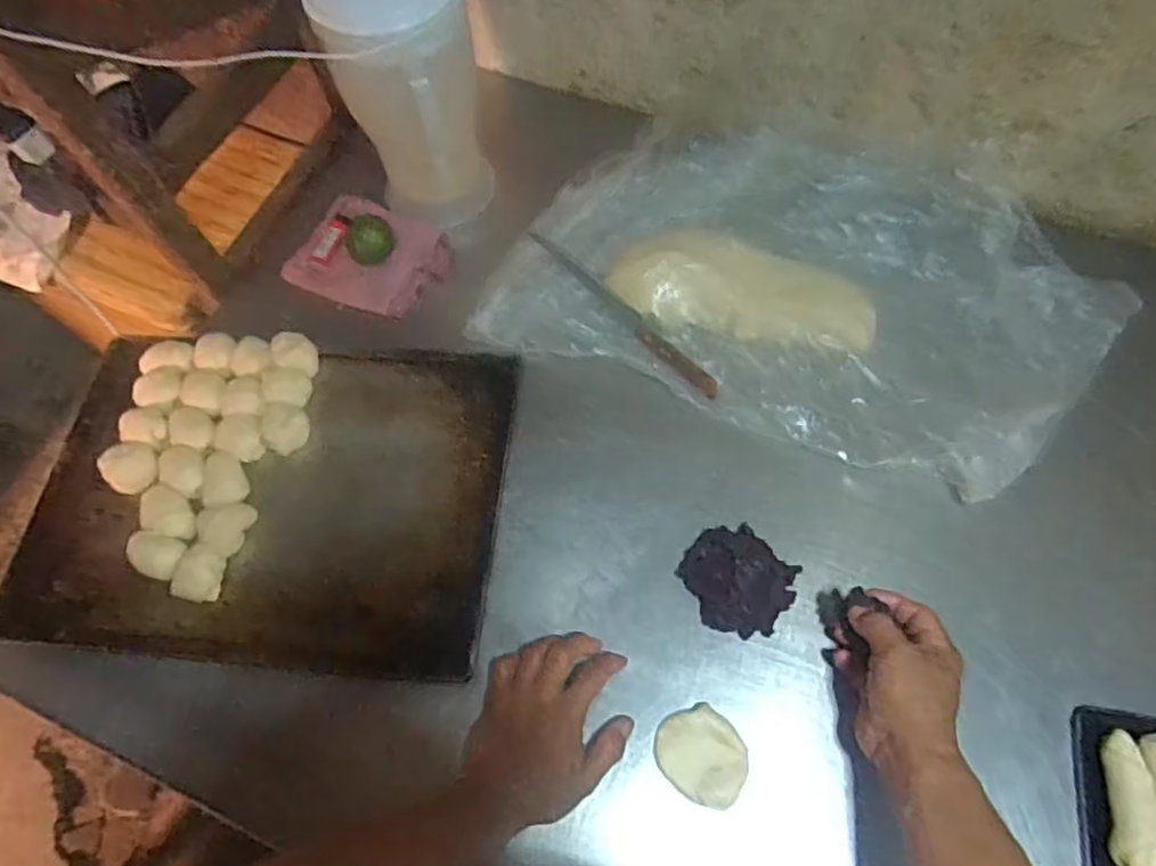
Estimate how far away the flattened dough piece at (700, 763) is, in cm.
58.1
